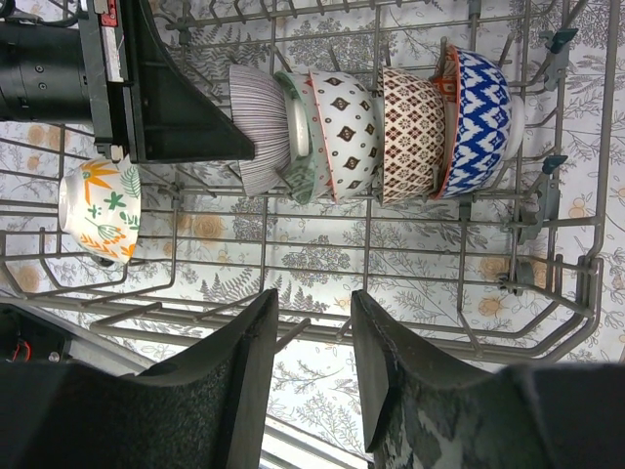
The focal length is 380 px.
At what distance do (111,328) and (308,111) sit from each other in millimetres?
199

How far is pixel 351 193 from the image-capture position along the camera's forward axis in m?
0.321

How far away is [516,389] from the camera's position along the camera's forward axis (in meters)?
0.032

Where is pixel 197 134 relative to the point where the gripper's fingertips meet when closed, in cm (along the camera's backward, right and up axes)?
(-11.8, -8.2, 9.2)

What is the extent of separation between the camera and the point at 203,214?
0.458m

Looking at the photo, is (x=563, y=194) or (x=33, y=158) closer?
(x=563, y=194)

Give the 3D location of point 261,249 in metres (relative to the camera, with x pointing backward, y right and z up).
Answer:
(-0.438, -0.062, -0.012)

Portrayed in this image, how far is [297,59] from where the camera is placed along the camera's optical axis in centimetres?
42.8

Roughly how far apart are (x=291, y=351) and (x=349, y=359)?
2.59 inches

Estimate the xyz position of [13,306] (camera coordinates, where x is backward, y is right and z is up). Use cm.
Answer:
(-52.4, -42.0, -9.3)

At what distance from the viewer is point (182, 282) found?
46.5 centimetres

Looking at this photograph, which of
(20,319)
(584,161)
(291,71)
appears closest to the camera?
(584,161)

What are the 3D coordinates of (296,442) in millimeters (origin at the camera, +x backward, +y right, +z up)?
(-428, -22, -228)

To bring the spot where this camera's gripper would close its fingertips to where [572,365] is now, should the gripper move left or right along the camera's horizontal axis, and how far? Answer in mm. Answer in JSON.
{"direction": "right", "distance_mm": 24}

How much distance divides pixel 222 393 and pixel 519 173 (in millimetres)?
369

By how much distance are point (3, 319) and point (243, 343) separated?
0.576 metres

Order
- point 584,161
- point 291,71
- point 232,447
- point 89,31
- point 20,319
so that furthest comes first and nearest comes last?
point 20,319 → point 291,71 → point 584,161 → point 89,31 → point 232,447

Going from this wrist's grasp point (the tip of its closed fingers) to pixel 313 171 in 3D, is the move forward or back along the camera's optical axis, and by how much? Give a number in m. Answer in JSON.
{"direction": "forward", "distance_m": 0.156}

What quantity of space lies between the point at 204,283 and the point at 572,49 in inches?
17.89

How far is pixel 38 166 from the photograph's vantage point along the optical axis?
52.6 centimetres

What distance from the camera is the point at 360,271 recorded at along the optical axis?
409 mm

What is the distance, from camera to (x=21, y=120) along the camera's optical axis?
0.762 feet

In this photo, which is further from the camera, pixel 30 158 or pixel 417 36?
pixel 30 158

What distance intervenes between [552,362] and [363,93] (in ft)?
0.954

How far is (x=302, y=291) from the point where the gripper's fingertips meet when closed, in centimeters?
28.0

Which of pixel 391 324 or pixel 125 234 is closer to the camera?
pixel 391 324

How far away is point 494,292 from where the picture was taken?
37.6 cm
